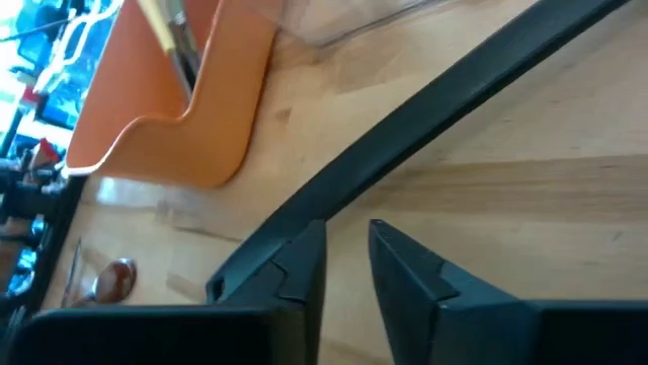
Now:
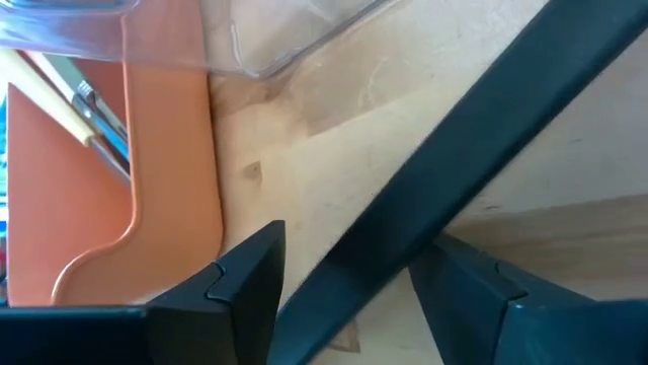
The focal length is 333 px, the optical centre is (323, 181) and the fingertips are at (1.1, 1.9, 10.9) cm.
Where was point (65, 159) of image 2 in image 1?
[141, 70]
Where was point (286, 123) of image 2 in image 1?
[322, 82]
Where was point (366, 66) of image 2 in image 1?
[392, 51]
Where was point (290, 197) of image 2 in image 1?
[305, 135]
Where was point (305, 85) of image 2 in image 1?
[345, 58]
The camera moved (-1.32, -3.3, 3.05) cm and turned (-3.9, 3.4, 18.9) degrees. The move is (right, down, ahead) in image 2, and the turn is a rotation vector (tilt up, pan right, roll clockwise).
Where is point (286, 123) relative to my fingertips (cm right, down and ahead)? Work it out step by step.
Match in image 1: (322, 82)
Lens distortion: small
With the camera's turn undone = (322, 82) rotated by (3.9, -3.4, -18.9) degrees = (266, 66)
Disparity in y = 66 - 123 = -57 px
Pixels from centre = 66 - 181 = -115 px
Depth = (focal length · move down - pixels from centre · move ahead) / disparity = (333 · (-3.3) - (-115) · 3.05) / (-57) = (-1098.9 - (-350.75)) / (-57) = -748.15 / (-57) = 13.1 cm
Right of the camera = (x - centre x) · depth / focal length = (286 - 323) · 13.1 / 333 = -1.5 cm
Down from the camera = (y - centre y) · depth / focal length = (123 - 181) · 13.1 / 333 = -2.3 cm
From the fingertips = (right, down, depth) - fingertips = (-1.5, -2.3, 13.1) - (1.1, 1.9, 10.9) = (-2.6, -4.2, 2.2) cm
Is that point where the fingertips would close? no
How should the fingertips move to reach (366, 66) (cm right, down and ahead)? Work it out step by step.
Match in image 1: (392, 51)
Lens distortion: small
With the camera's turn undone = (392, 51) rotated by (3.9, -3.4, -18.9) degrees = (323, 13)
Disparity in y = 13 - 66 = -53 px
Pixels from centre = 13 - 181 = -168 px
Depth = (focal length · move down - pixels from centre · move ahead) / disparity = (333 · (-3.3) - (-168) · 3.05) / (-53) = (-1098.9 - (-512.4)) / (-53) = -586.5 / (-53) = 11.1 cm
Right of the camera = (x - centre x) · depth / focal length = (366 - 323) · 11.1 / 333 = 1.4 cm
Down from the camera = (y - centre y) · depth / focal length = (66 - 181) · 11.1 / 333 = -3.8 cm
From the fingertips = (right, down, depth) - fingertips = (1.4, -3.8, 11.1) - (1.1, 1.9, 10.9) = (0.3, -5.7, 0.2) cm
Is that point where the fingertips would close? no
